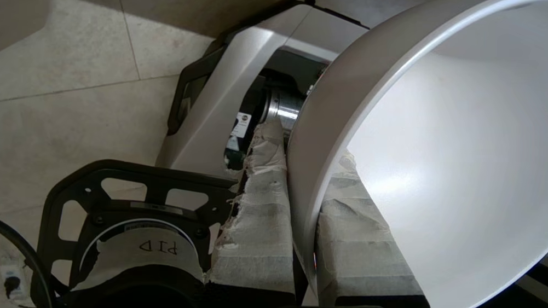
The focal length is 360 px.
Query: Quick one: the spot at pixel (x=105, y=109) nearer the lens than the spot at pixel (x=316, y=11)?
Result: No
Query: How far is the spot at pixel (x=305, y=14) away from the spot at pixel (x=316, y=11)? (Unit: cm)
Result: Roughly 2.4 cm
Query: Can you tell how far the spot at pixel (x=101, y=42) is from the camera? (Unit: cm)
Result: Roughly 88.5 cm
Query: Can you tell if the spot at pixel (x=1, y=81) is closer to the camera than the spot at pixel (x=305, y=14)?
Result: No
